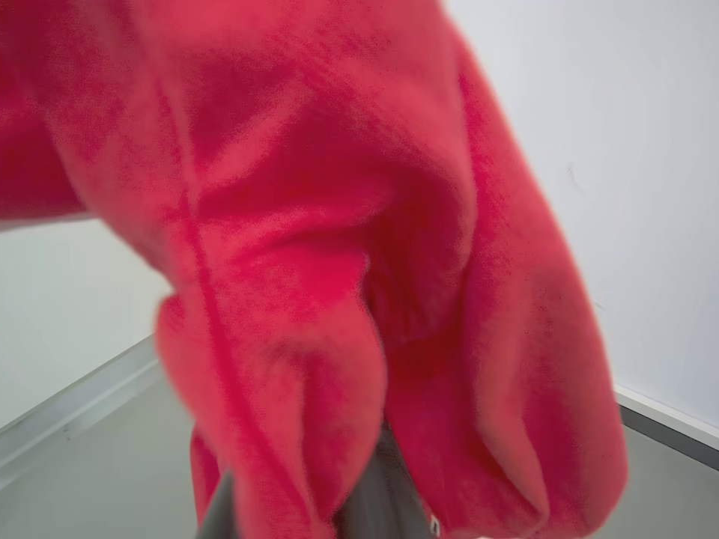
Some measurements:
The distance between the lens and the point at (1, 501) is 19 in.
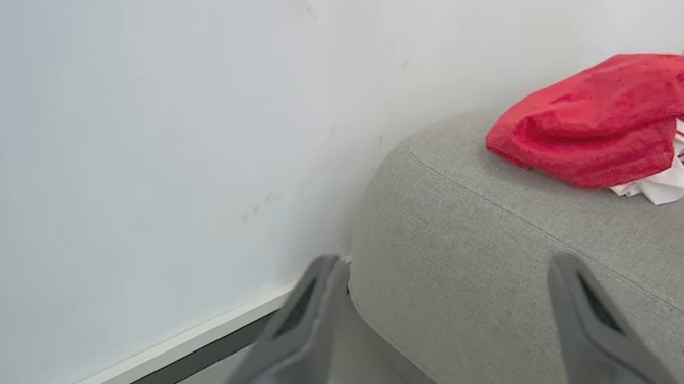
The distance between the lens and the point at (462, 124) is 21 in.
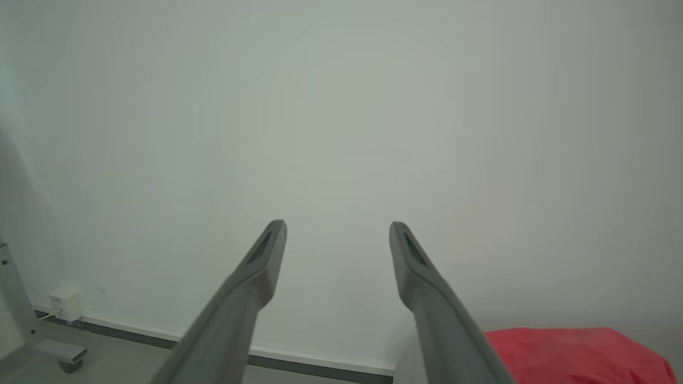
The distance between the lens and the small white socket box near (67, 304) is 29 in.
